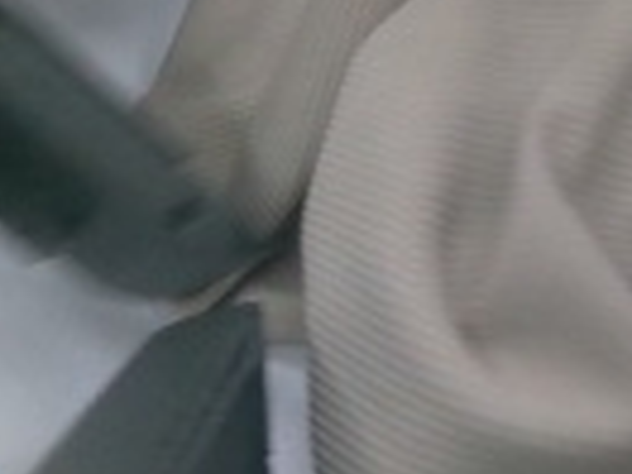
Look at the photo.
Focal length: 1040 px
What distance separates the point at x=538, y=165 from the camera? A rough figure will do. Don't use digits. Eleven centimetres.
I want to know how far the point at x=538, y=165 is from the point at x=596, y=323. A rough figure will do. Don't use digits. Two centimetres.
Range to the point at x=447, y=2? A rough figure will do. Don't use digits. Thirteen centimetres.
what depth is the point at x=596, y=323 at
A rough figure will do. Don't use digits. Ten centimetres.
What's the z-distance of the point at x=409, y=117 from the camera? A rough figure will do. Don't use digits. Twelve centimetres.
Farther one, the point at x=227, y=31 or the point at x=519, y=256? The point at x=227, y=31.
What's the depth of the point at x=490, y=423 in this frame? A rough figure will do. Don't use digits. Nine centimetres.
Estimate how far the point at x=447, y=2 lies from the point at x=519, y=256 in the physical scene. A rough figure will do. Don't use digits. Four centimetres.
